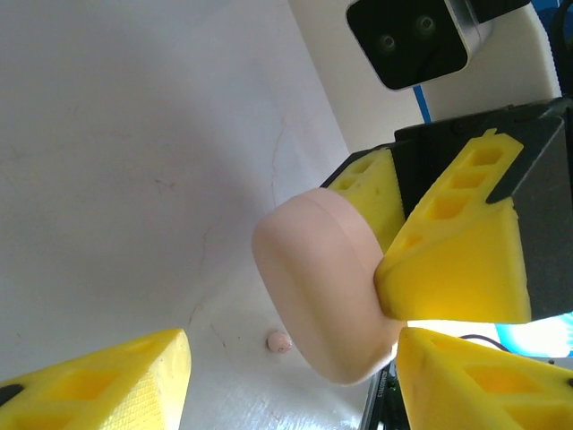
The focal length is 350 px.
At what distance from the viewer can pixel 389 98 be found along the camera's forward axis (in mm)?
618

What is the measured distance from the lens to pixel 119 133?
0.216 meters

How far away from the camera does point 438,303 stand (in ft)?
0.301

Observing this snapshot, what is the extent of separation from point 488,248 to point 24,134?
201mm

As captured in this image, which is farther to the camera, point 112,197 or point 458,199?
point 112,197

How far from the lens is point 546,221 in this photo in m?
0.092

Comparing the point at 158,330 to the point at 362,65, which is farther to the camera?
the point at 362,65

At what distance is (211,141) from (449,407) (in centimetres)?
26.4

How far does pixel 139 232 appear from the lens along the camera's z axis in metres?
0.208

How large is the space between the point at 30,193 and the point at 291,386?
234mm

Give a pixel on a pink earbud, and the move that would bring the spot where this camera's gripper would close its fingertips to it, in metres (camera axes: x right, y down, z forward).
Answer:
[280, 342], offset (-0.007, 0.070, 0.193)

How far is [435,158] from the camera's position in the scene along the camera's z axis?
0.507 feet

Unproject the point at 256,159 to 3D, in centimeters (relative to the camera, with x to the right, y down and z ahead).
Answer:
(-3.0, -5.4, 34.5)

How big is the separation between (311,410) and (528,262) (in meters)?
0.272

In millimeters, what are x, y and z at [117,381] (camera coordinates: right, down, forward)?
(-32, 32, 67)

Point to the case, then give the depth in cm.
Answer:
[318, 278], 8.9 cm

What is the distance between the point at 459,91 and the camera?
0.490ft

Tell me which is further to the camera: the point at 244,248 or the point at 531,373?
the point at 244,248

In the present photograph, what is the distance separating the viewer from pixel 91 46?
8.52 inches
